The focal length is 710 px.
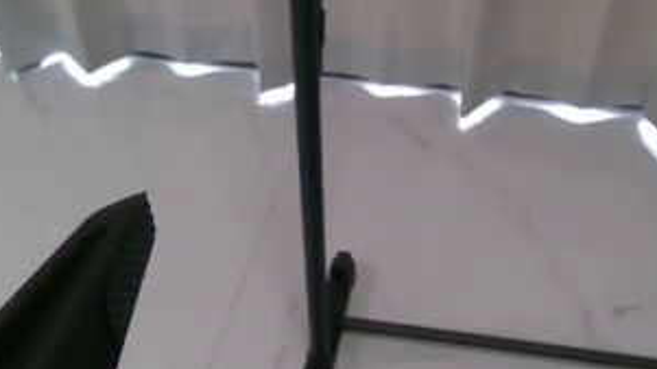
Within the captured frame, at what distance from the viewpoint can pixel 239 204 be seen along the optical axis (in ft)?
4.046

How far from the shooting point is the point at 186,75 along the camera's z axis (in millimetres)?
1544

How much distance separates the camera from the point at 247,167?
4.310 ft

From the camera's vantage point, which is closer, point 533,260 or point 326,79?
point 533,260

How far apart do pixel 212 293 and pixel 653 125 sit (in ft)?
2.979

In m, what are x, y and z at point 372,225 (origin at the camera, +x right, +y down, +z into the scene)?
(0.075, 0.070, 1.190)

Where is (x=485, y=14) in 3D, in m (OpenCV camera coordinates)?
(0.290, -0.311, 1.314)

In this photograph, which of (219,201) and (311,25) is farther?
(219,201)

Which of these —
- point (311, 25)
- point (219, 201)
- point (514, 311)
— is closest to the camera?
point (311, 25)

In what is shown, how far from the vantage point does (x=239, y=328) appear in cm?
102.4

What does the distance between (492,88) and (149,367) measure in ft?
2.775

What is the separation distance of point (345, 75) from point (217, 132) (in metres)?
0.302

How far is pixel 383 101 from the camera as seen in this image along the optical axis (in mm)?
1477

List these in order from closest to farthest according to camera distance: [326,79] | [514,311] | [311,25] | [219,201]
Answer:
[311,25], [514,311], [219,201], [326,79]

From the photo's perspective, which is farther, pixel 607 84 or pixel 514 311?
pixel 607 84

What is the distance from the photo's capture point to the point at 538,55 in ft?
4.528

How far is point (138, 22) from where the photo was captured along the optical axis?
4.946 feet

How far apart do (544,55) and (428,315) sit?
618 millimetres

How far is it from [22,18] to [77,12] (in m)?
0.131

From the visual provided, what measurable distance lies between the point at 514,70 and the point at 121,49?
0.814 meters

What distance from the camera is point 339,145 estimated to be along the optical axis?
1363 millimetres

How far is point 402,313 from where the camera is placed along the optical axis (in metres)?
1.045

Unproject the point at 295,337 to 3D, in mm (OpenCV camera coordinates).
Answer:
(-46, 219, 1009)
